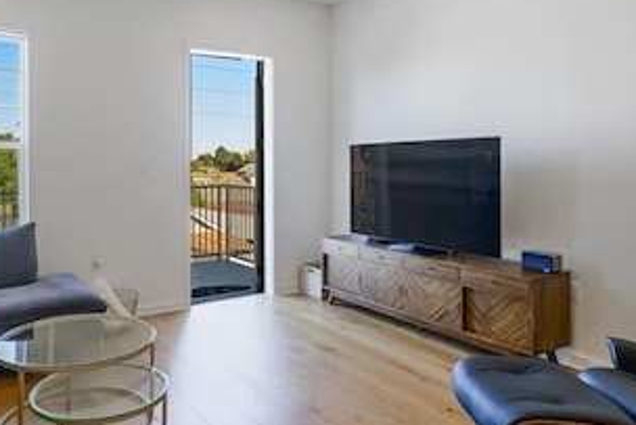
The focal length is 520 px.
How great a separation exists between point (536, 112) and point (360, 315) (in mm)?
2078

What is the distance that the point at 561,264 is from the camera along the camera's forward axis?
367 cm

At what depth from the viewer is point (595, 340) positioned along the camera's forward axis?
358 cm

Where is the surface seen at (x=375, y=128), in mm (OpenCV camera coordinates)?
(478, -788, 4912)

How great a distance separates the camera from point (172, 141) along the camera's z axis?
4.37 meters

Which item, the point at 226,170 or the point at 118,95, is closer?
the point at 118,95

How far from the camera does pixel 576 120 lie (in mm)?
3589

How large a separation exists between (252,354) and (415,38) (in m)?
2.89

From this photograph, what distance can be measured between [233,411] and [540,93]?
112 inches

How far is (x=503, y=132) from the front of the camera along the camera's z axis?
13.0 feet

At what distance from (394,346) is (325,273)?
4.00 ft

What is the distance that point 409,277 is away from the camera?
4131 millimetres

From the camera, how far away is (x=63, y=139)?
3.82 meters

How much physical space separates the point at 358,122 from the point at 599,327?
2.56 metres

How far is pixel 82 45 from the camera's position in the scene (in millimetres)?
3859

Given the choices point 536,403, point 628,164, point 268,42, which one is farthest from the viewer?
point 268,42

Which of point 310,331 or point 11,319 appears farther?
point 310,331

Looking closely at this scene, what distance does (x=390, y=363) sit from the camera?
11.6ft

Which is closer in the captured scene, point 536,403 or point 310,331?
point 536,403

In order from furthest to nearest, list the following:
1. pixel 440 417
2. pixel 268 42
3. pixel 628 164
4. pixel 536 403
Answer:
pixel 268 42, pixel 628 164, pixel 440 417, pixel 536 403

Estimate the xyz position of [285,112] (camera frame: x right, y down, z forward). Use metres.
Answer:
(-0.36, -1.01, 5.13)

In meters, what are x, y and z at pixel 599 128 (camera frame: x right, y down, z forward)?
(1.67, -0.53, 3.48)

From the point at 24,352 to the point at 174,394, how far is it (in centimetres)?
93
